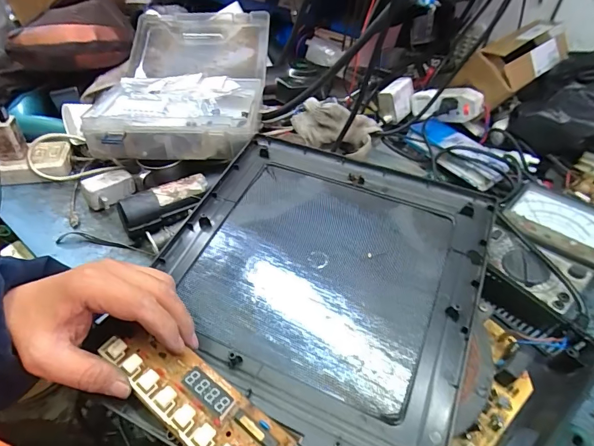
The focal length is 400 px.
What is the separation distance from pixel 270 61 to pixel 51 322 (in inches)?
25.58

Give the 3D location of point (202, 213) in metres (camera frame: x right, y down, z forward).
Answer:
(-0.105, -0.011, 0.431)

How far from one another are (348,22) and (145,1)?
1.998 feet

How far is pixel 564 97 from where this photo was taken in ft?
2.03

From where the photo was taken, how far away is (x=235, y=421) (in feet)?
0.90

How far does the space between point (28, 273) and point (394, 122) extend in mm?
580

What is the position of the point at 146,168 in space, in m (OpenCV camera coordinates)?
(-0.208, -0.075, 0.530)

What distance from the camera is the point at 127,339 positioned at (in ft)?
1.03

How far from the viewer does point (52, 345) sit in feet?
0.87

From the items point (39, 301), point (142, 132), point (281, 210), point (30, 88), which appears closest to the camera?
point (39, 301)

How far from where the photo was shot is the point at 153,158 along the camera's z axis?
53.8 centimetres

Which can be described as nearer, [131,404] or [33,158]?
[131,404]

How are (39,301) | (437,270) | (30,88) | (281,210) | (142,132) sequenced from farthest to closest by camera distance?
(30,88), (142,132), (281,210), (437,270), (39,301)

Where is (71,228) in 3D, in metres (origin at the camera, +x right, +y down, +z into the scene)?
(-0.306, 0.007, 0.517)

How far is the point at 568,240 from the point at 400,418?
1.024ft

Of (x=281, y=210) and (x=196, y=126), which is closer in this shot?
(x=281, y=210)

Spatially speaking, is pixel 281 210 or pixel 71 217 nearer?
pixel 281 210

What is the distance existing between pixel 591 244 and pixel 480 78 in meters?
0.32

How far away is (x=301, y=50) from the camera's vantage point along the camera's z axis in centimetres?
78.7

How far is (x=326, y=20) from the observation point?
0.75 meters

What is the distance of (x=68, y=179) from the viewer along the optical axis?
0.57 metres

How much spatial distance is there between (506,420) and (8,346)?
0.41 meters

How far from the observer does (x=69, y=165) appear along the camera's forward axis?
60.5 centimetres
